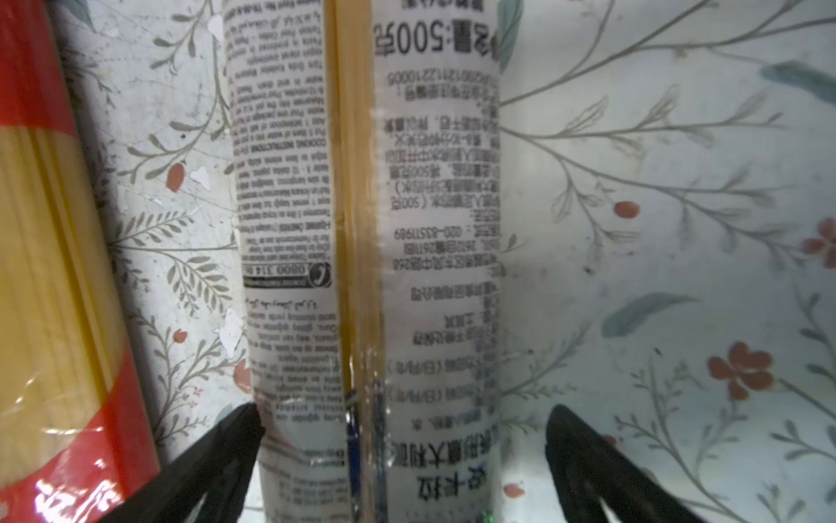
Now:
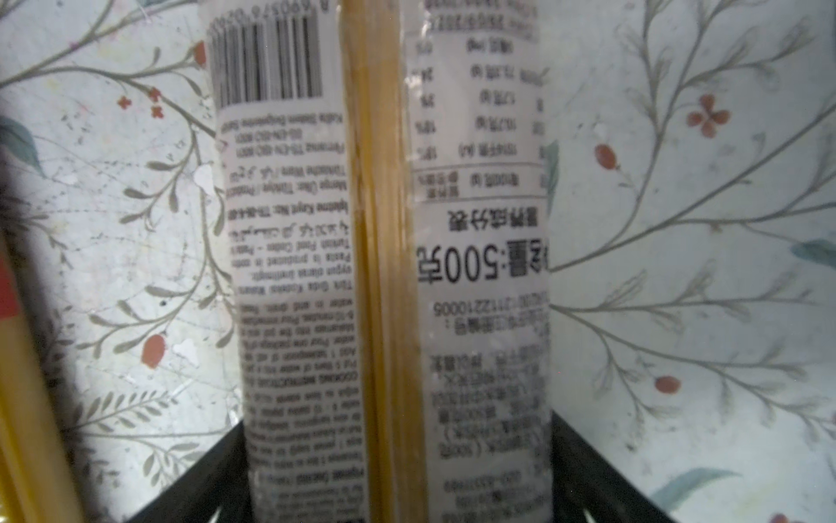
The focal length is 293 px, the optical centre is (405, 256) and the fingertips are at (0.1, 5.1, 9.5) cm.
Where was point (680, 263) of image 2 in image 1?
[642, 89]
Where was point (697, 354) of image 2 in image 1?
[658, 179]
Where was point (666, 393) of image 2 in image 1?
[625, 218]
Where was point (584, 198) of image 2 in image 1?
[547, 28]
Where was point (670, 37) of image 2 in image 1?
out of view
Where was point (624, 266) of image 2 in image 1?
[585, 94]
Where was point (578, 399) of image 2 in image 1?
[538, 223]
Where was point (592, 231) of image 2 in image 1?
[554, 60]
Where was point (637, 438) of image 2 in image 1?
[595, 262]
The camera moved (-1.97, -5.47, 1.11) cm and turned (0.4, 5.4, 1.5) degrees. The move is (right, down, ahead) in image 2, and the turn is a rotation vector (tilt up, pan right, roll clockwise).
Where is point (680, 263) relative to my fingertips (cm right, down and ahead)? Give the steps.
Match in image 1: (642, 89)
Lens distortion: small
Without the rotation = (642, 89) rotated by (-0.4, -5.4, -1.5) degrees = (595, 97)
Parallax in y = 97 − 263 = -166 px
Pixels from centre = 97 − 256 = -159 px
Depth = (focal length × move down − pixels from centre × move ahead) ÷ parallax = (293 × (-5.47) − (-159) × 1.11) ÷ (-166) = (-1602.71 − (-176.49)) ÷ (-166) = -1426.22 ÷ (-166) = 8.6 cm
Right of the camera = (x − centre x) × depth ÷ focal length = (680 − 405) × 8.6 ÷ 293 = 8.1 cm
Down from the camera = (y − centre y) × depth ÷ focal length = (263 − 256) × 8.6 ÷ 293 = 0.2 cm
From the fingertips = (right, down, depth) − fingertips = (8.1, 0.2, 8.6) − (0.1, 5.1, 9.5) = (8.0, -4.9, -0.9) cm
Would closing now pinch that exact spot? no
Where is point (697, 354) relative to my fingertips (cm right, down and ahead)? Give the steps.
Match in image 1: (658, 179)
Lens distortion: small
Without the rotation = (658, 179) rotated by (-0.4, -5.4, -1.5) degrees = (611, 181)
Parallax in y = 181 − 354 = -173 px
Pixels from centre = 181 − 256 = -75 px
Depth = (focal length × move down − pixels from centre × move ahead) ÷ parallax = (293 × (-5.47) − (-75) × 1.11) ÷ (-173) = (-1602.71 − (-83.25)) ÷ (-173) = -1519.46 ÷ (-173) = 8.8 cm
Right of the camera ≈ 8.8 cm
Down from the camera ≈ 2.7 cm
From the fingertips = (right, down, depth) − fingertips = (8.8, 2.7, 8.8) − (0.1, 5.1, 9.5) = (8.7, -2.4, -0.7) cm
Would closing now pinch that exact spot? no
